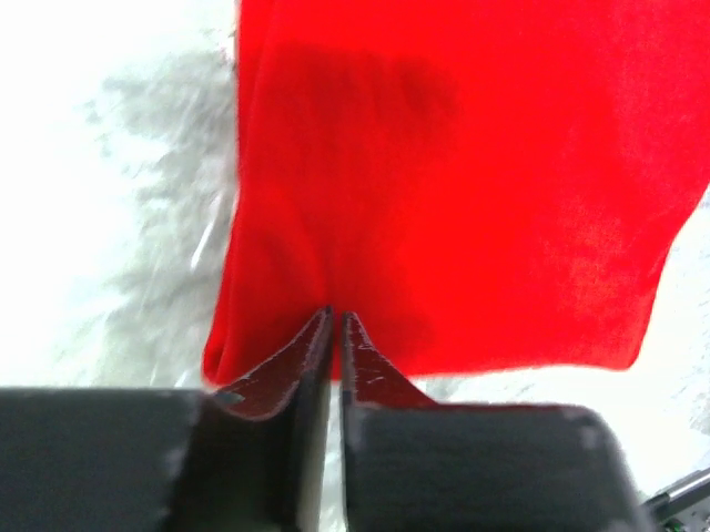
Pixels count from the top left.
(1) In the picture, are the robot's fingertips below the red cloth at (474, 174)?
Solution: Yes.
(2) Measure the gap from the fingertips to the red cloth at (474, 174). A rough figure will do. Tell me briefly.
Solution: Right now, the red cloth at (474, 174) is 7 centimetres from the gripper tips.
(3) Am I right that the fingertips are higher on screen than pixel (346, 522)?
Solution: Yes.
